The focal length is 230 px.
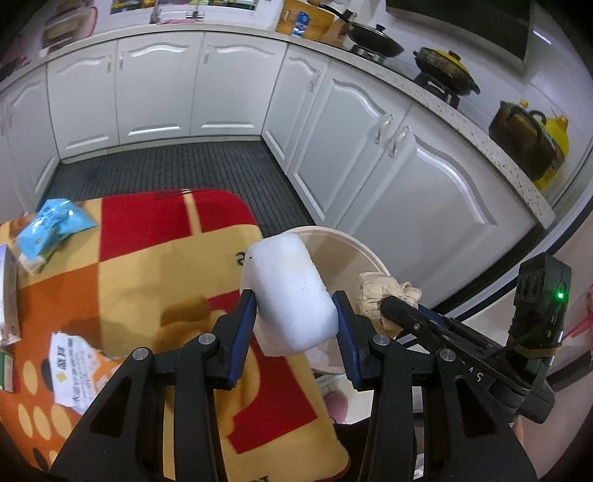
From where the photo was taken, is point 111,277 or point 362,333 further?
point 111,277

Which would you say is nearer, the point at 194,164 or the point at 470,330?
the point at 470,330

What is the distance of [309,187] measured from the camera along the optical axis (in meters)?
1.017

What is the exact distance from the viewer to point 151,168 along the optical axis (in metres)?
1.001

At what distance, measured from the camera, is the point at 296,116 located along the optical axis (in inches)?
39.19

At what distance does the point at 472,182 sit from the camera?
0.393 m

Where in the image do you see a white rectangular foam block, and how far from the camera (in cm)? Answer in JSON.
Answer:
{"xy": [291, 297], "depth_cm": 10.4}

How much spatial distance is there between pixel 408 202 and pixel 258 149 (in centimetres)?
106.9

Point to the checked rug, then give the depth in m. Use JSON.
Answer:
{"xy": [148, 266], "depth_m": 0.215}

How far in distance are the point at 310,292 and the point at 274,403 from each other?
0.146 m

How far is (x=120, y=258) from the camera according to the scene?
207mm

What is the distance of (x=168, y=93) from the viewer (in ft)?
2.929

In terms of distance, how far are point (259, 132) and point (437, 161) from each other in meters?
1.190

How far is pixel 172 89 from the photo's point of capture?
88.0 centimetres

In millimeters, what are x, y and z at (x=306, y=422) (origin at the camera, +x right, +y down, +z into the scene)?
(13, 171, 168)

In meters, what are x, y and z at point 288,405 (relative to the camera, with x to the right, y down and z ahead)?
(-0.005, 0.153, 0.176)

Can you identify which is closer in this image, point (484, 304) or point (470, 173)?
point (484, 304)

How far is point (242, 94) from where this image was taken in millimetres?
1093

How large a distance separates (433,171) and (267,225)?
0.708 m
